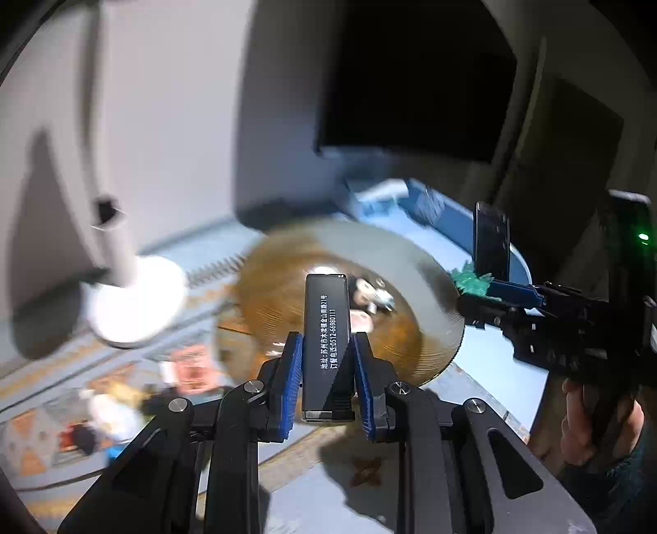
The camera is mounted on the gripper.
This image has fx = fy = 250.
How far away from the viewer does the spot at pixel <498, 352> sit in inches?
About 12.6 inches

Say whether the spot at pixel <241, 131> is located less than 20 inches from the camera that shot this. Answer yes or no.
Yes

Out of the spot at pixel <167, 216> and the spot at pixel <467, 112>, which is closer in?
The spot at pixel <167, 216>

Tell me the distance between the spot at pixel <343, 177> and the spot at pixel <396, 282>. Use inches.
About 11.5 inches

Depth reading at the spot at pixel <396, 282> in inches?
About 15.2 inches

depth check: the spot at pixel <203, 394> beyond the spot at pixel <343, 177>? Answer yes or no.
No

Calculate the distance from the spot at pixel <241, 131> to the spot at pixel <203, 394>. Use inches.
About 14.4 inches

